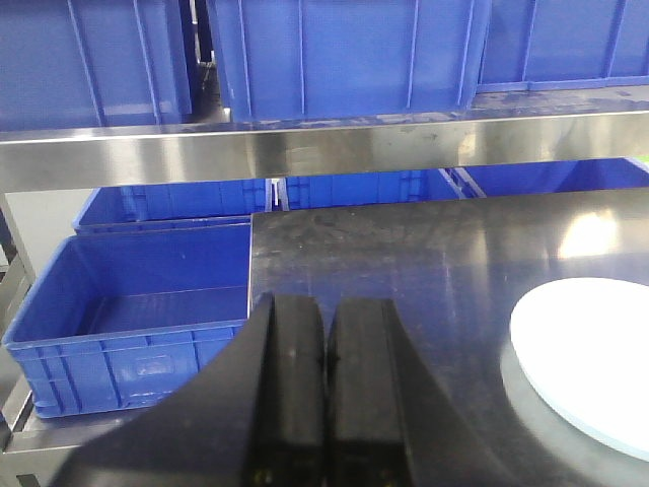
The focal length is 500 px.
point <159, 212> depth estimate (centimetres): 143
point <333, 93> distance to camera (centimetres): 61
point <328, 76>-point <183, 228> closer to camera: point <328, 76>
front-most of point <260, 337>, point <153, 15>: point <260, 337>
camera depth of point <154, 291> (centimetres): 115
